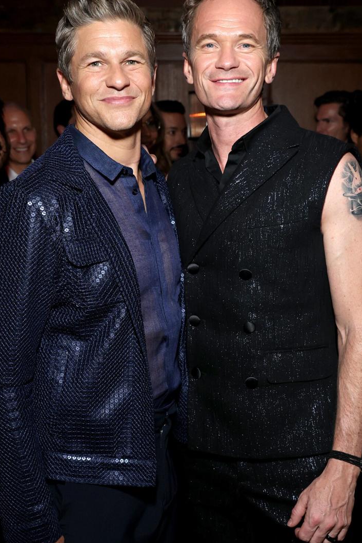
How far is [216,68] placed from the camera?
5.27ft

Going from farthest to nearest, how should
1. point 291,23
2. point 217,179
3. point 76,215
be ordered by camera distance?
point 291,23 → point 217,179 → point 76,215

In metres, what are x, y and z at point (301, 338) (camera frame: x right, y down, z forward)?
(0.29, 0.16, 1.54)

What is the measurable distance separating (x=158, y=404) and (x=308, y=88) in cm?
516

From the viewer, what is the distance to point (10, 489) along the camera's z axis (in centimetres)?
137

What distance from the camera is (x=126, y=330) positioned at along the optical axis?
1422 mm

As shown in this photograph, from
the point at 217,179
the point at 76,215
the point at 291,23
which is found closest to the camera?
the point at 76,215

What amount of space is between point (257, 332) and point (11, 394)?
0.58 m

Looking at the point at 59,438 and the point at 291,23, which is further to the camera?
the point at 291,23

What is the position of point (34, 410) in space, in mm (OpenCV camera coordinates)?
(-322, 306, 1420)

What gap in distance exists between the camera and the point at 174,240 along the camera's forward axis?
1.67 m

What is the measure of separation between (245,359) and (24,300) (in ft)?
1.79

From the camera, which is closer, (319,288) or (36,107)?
(319,288)

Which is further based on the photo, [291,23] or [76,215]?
[291,23]

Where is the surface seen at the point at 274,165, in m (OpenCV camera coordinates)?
(0.22, -0.25, 1.55)

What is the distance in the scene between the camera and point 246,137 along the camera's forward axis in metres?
1.61

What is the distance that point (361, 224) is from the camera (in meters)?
1.48

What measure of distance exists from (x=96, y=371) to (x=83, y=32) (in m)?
0.78

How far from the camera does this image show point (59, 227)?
54.0 inches

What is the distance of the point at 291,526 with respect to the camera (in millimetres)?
1523

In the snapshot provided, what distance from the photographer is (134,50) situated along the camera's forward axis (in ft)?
5.06

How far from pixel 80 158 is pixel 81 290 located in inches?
12.1

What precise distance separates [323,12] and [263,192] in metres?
5.05
